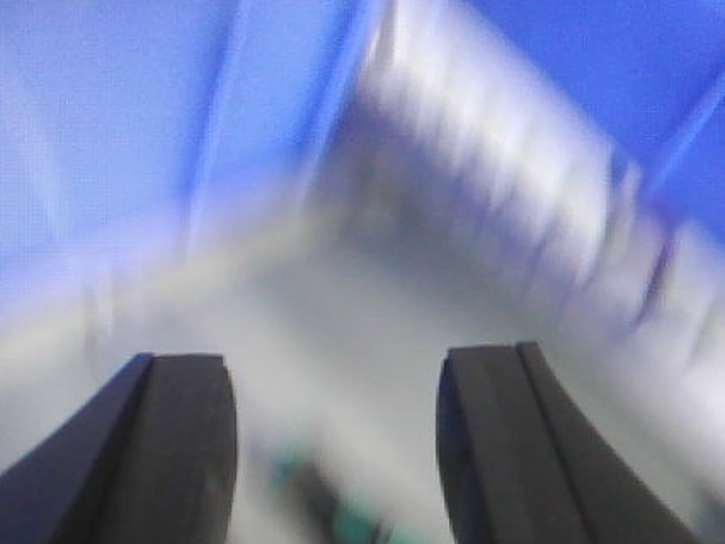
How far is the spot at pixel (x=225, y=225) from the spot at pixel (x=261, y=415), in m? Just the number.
0.096

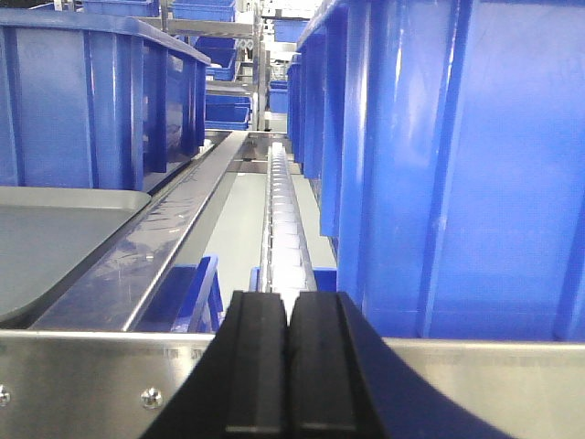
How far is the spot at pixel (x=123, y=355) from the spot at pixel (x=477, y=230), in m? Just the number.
0.160

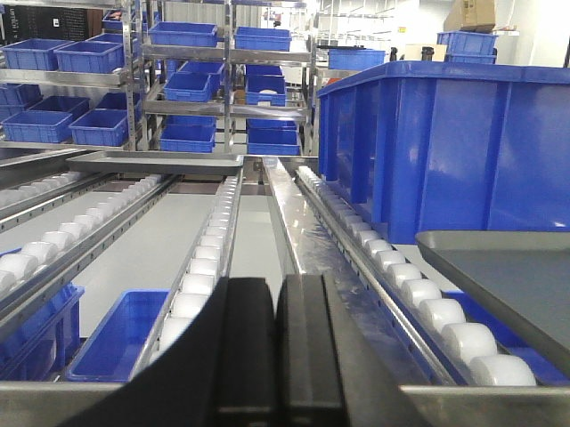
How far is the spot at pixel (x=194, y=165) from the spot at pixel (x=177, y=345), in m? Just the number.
0.799

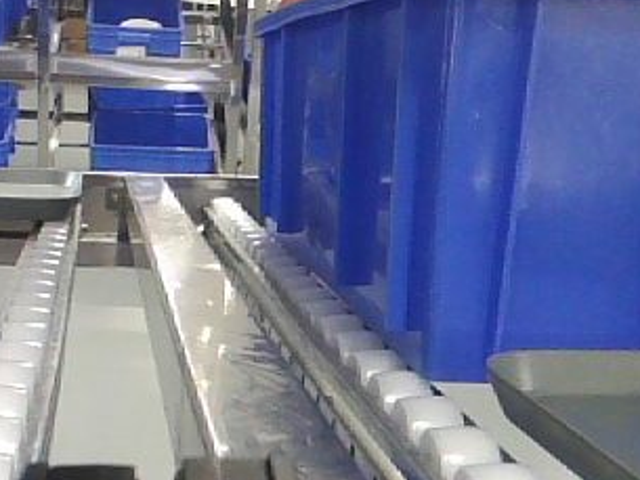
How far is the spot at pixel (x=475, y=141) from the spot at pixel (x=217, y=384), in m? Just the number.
0.144

